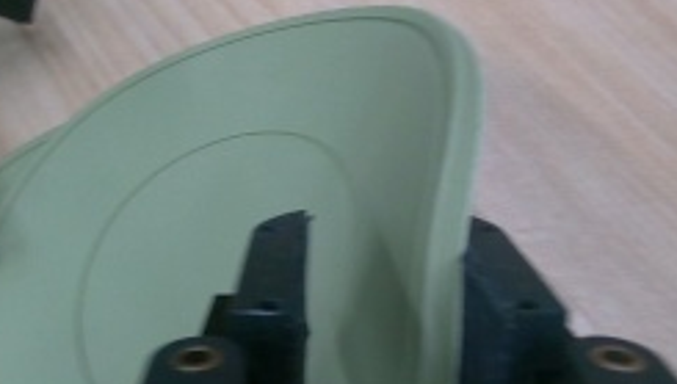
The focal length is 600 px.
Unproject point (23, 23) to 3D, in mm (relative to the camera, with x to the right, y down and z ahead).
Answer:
(-114, -61, 216)

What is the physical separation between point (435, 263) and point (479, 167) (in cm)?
8.0

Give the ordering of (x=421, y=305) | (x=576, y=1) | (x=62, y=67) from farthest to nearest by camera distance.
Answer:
(x=62, y=67) > (x=576, y=1) > (x=421, y=305)

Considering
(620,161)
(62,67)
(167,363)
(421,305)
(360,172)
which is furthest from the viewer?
(62,67)

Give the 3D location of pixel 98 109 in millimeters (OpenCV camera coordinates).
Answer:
(-76, -26, 188)

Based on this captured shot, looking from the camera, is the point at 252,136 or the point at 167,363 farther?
the point at 252,136

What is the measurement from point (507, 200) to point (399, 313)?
7.4 cm

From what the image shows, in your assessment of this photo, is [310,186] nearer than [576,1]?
Yes

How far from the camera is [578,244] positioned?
0.503 ft

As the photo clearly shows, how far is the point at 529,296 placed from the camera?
77 mm

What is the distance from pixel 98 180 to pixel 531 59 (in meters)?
0.133

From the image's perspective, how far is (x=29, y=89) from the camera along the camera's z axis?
0.217m

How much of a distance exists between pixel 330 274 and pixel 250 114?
0.063 metres

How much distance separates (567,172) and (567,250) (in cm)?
2.2

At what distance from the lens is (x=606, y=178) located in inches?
6.29

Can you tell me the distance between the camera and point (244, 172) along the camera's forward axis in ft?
0.538

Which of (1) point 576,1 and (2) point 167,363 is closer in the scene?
(2) point 167,363

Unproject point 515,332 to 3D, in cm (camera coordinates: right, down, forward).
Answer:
(2.2, 1.7, 7.3)

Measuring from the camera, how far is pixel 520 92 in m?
0.176

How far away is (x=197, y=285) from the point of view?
15.1cm

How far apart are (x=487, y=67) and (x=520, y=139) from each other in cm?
2.6

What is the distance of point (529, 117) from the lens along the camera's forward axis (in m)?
0.172

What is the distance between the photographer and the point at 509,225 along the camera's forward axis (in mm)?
159
